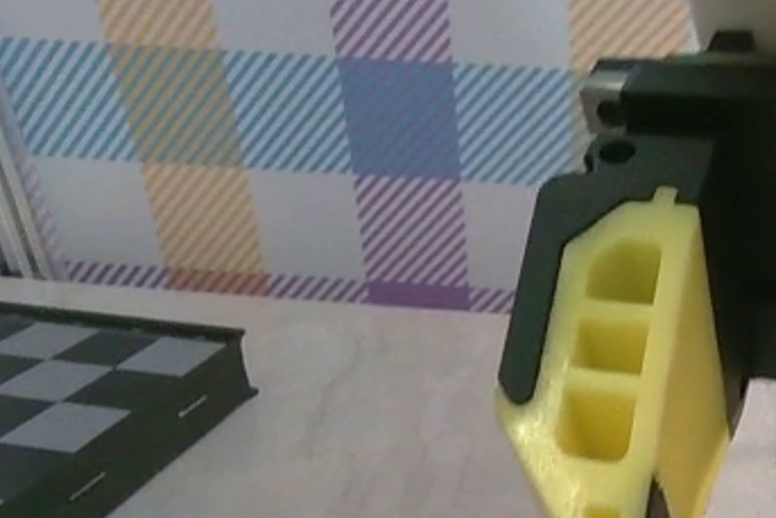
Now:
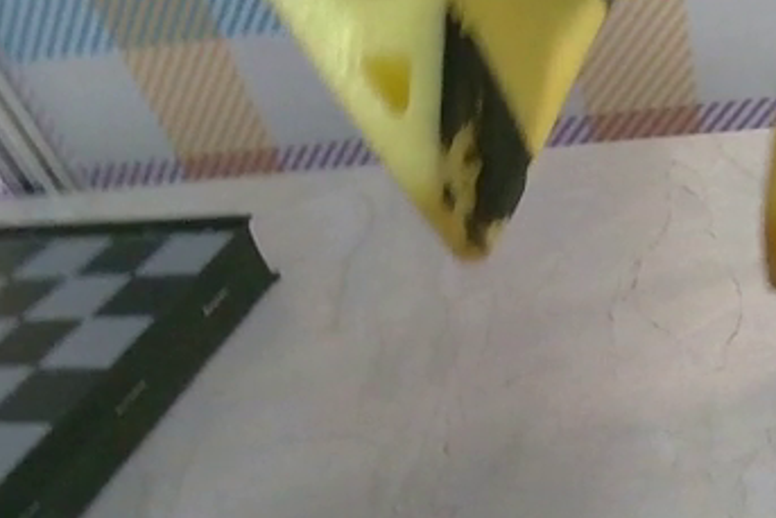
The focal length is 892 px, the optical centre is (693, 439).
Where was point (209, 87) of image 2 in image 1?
[217, 208]
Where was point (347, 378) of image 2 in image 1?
[313, 501]
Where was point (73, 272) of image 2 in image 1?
[52, 356]
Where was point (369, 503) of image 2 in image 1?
out of view
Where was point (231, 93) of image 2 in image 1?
[237, 218]
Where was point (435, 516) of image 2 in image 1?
out of view
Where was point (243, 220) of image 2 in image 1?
[236, 334]
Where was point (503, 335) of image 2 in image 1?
[477, 483]
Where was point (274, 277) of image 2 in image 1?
[253, 392]
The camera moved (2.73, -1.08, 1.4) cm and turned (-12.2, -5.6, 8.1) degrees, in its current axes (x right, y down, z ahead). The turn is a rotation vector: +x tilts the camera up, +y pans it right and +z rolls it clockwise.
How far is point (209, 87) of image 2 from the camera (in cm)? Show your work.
Same point in image 1: (217, 208)
Lens distortion: small
With the camera's turn undone = (217, 208) rotated by (12.2, 5.6, -8.1) degrees = (253, 76)
Parallax in x = 253 - 209 = 44 px
Pixels from centre = 253 - 693 = -440 px
Depth = (focal length * move right - pixels from centre * move ahead) / parallax = (892 * 2.73 - (-440) * 1.4) / 44 = (2435.16 - (-616)) / 44 = 3051.16 / 44 = 69.3 cm
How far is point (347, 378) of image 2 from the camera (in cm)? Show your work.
Same point in image 1: (313, 501)
Lens distortion: small
With the camera's turn undone = (313, 501) rotated by (12.2, 5.6, -8.1) degrees = (410, 357)
Parallax in x = 410 - 347 = 63 px
Pixels from centre = 410 - 693 = -283 px
Depth = (focal length * move right - pixels from centre * move ahead) / parallax = (892 * 2.73 - (-283) * 1.4) / 63 = (2435.16 - (-396.2)) / 63 = 2831.36 / 63 = 44.9 cm
